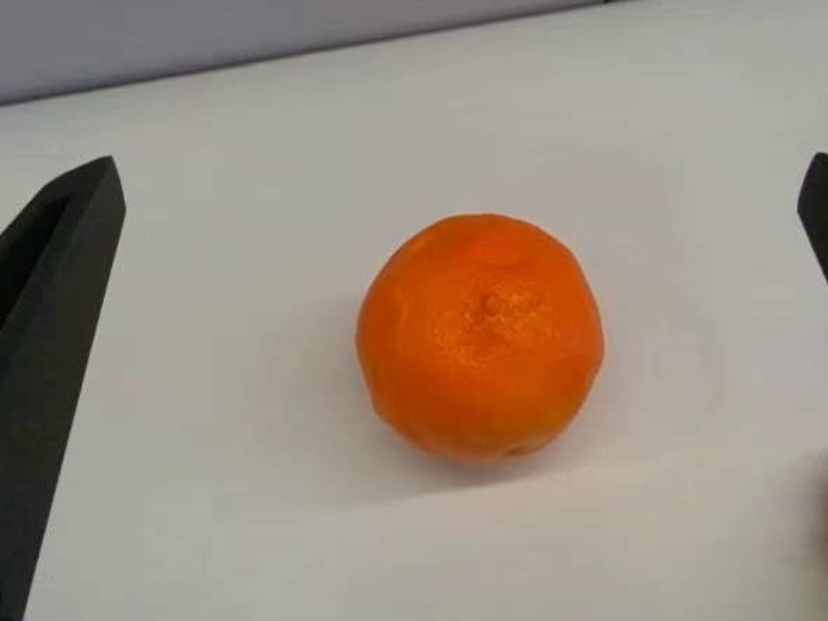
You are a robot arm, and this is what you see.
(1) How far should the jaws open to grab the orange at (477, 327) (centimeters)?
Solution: I'd say 7.2 cm.
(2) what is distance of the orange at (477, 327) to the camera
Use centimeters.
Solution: 25.4 cm or so.
